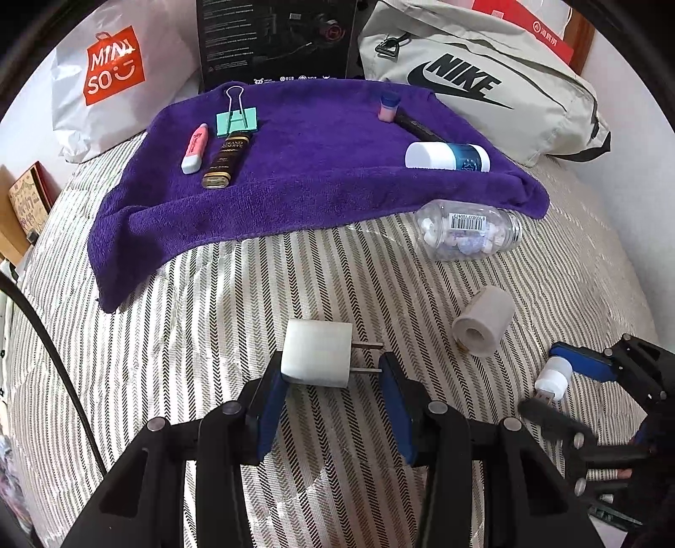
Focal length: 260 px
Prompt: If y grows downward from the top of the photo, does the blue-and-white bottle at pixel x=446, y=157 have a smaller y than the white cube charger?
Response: yes

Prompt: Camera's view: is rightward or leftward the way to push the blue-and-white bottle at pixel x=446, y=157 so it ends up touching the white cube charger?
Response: leftward

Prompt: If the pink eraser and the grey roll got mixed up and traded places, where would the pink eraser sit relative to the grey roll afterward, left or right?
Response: right

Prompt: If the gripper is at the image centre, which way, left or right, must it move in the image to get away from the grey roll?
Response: left

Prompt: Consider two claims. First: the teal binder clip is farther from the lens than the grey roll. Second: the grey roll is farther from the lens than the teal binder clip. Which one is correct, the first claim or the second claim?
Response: the first claim

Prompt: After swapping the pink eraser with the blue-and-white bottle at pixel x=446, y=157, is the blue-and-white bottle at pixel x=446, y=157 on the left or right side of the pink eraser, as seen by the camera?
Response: left

